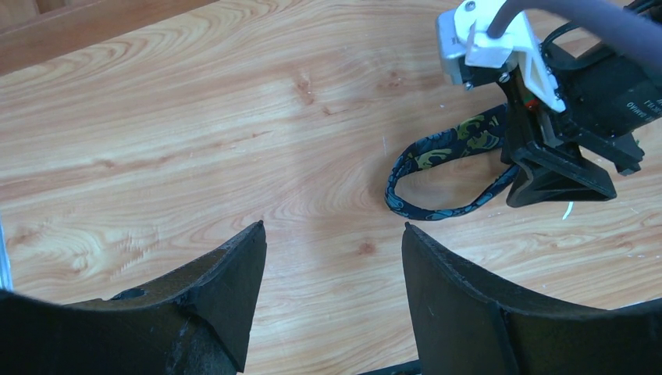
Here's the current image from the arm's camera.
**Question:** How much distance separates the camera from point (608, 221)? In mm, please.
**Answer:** 335 millimeters

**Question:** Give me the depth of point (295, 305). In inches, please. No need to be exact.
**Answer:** 13 inches

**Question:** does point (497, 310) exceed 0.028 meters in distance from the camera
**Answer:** yes

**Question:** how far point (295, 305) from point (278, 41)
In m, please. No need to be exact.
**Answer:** 0.27 meters

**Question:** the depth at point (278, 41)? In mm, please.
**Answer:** 344 millimeters

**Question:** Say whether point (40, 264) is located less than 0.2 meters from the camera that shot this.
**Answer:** no

